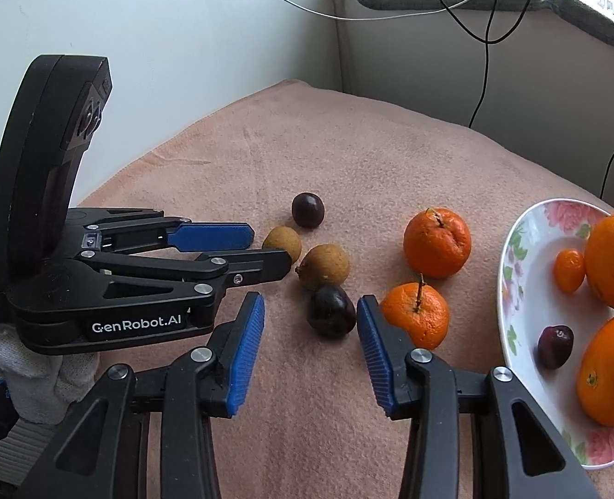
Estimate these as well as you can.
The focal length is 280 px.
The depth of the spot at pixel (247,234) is 0.188 m.
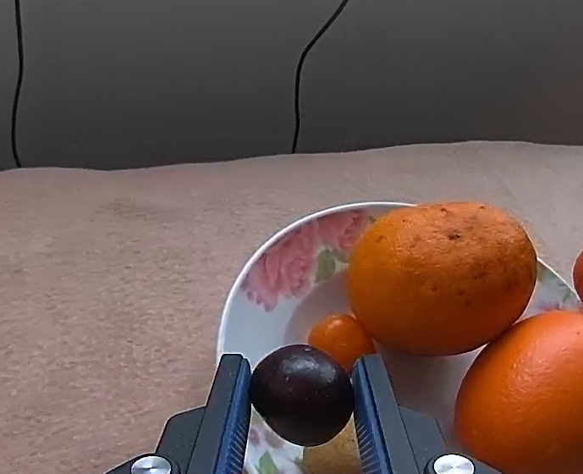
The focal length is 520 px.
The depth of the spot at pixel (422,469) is 0.081 m.
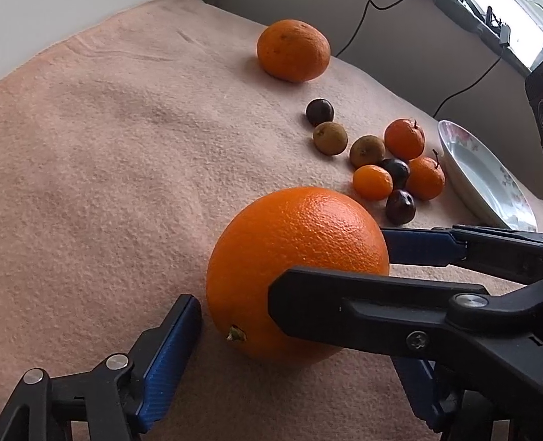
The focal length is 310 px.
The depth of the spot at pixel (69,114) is 0.151 m.
